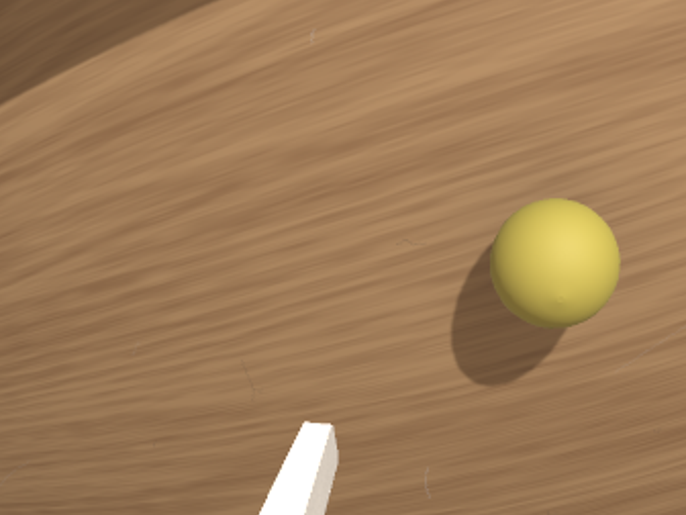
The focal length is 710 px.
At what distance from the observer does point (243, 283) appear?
278mm

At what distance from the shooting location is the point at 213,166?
0.254 meters

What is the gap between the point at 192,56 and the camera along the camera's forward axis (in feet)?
0.771

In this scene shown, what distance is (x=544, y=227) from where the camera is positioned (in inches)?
8.18

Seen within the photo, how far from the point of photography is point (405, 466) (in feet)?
1.032

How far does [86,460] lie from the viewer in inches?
14.14

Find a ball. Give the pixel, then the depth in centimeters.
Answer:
(554, 262), 20.4 centimeters

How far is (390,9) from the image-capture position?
0.214 m
